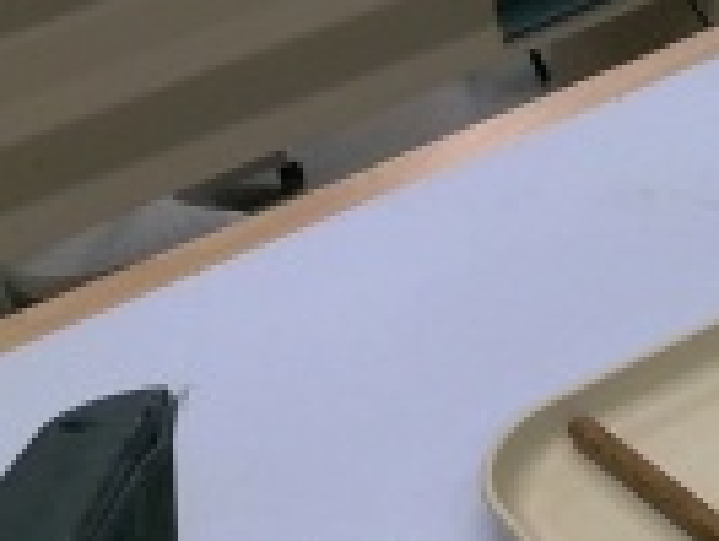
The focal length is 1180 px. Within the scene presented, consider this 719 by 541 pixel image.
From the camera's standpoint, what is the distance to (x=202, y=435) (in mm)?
360

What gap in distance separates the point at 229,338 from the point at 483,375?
0.108 metres

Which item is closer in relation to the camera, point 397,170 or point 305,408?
point 305,408

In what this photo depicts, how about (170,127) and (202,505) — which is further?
(170,127)

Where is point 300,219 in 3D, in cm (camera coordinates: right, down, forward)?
(-2.8, -2.3, 55.5)

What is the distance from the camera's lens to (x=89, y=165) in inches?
59.08

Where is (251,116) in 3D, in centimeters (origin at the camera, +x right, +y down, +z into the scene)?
(-14.1, -19.6, 156.4)

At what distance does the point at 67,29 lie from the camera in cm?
143.6

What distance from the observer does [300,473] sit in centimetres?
32.4

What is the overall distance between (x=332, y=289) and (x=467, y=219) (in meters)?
0.062

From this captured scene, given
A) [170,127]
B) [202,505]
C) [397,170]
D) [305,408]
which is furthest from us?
[170,127]

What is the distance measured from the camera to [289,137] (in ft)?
5.231

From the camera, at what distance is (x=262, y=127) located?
157.4 centimetres

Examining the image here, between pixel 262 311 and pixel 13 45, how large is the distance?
42.84 inches

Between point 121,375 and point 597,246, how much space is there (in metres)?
0.171

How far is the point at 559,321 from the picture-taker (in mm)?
362

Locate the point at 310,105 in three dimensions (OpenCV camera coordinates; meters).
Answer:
(-0.065, -0.214, 1.591)

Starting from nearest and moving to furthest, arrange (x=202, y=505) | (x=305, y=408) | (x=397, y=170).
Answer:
(x=202, y=505) → (x=305, y=408) → (x=397, y=170)

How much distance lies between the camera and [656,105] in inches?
19.90

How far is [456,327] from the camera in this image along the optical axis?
1.238 feet

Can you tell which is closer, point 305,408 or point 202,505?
point 202,505

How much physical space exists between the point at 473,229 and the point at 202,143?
3.752ft

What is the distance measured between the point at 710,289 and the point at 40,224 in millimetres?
1254
